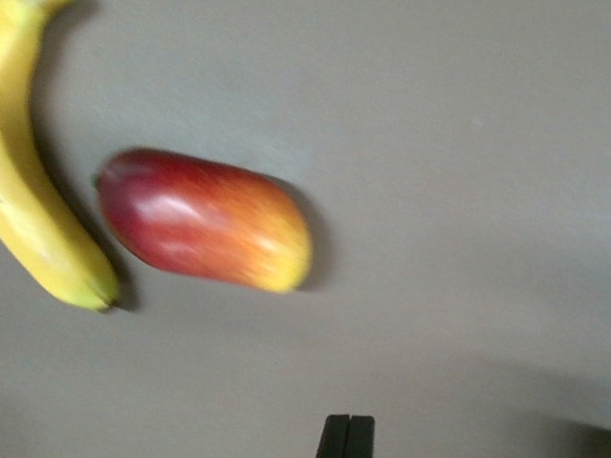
the oblong red-and-yellow mango-like fruit real width:
6.0 centimeters
the oblong red-and-yellow mango-like fruit overall length:
11.5 centimeters
